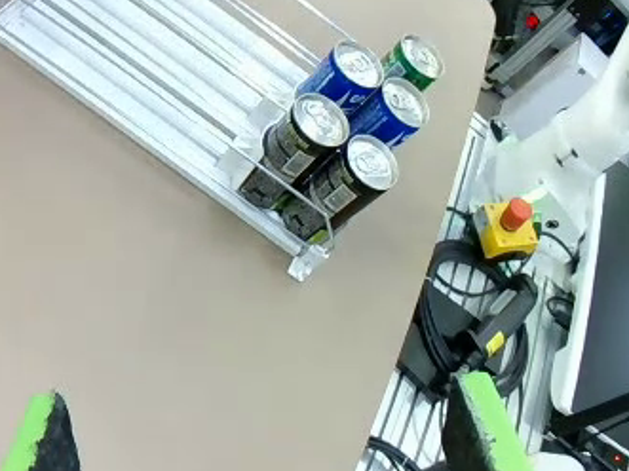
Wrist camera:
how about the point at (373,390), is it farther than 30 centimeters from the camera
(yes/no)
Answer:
Yes.
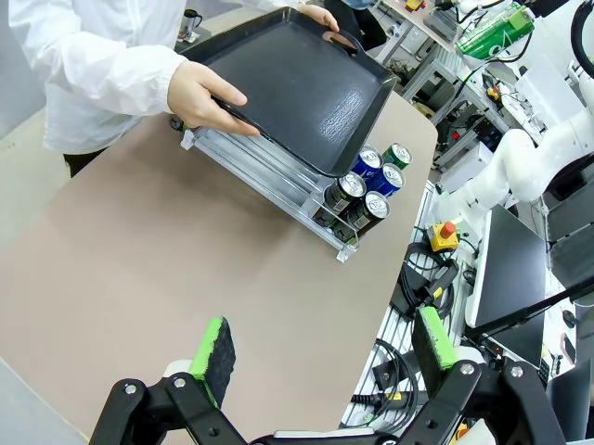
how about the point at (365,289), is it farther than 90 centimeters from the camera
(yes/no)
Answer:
No.
